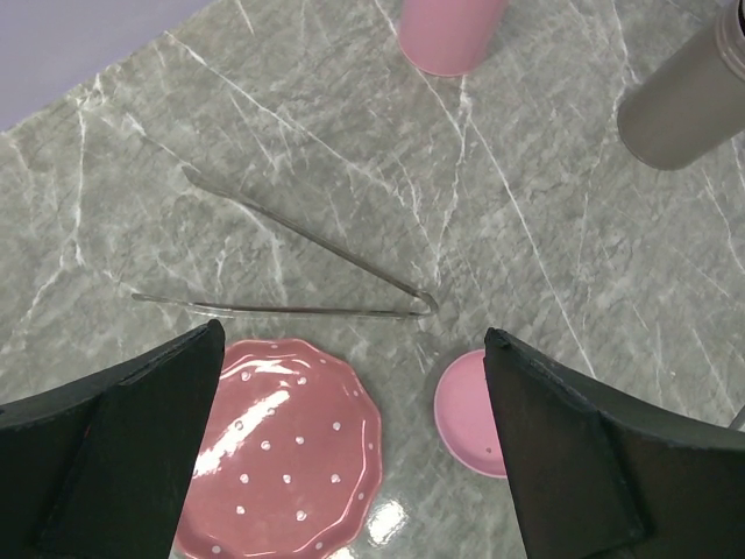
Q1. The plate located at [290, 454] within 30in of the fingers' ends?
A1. yes

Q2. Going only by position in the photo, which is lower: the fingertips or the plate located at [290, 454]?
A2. the plate located at [290, 454]

